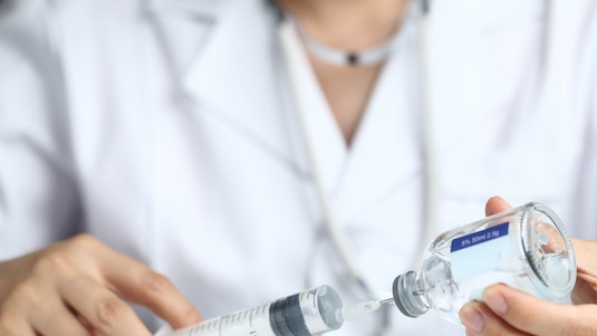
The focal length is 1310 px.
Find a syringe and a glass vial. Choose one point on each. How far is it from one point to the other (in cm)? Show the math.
Syringe: pixel (256, 330), depth ≈ 56.2 cm
Glass vial: pixel (491, 262), depth ≈ 48.0 cm
Offset across the image ≈ 9.7 cm
Depth offset = 56.2 - 48.0 = 8.2 cm
Distance = √(offset across the image² + depth offset²) = √(9.7² + 8.2²) = 12.7 cm
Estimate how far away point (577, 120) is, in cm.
74.6
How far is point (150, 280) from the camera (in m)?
0.617
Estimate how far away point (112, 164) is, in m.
0.756
